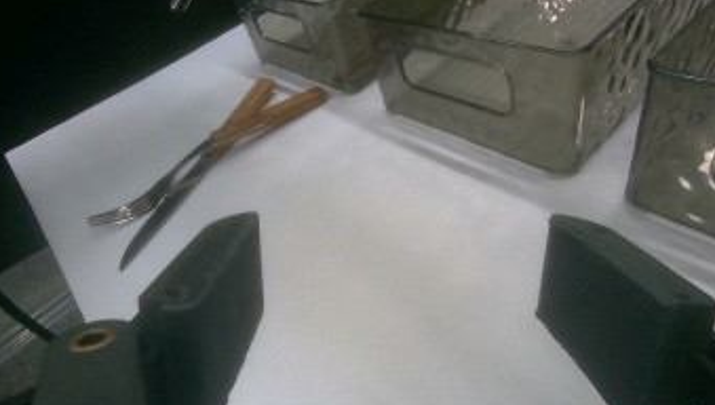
The range offset of the point at column 424, row 79 beyond the point at column 682, row 325 is 0.220 m.
The point at column 665, row 302 has a depth from the camera of 0.068 m.
Comparing how far the point at column 526, row 401 and the point at column 24, row 119 are from the camera, the nearer is the point at column 526, row 401.
The z-distance from the camera to the point at column 496, row 72 is 0.238 m.
The point at column 165, row 395 sits 0.067 m from the camera.
As the crow flies, the point at column 165, row 395 to the point at column 526, row 401 is 0.153 m.
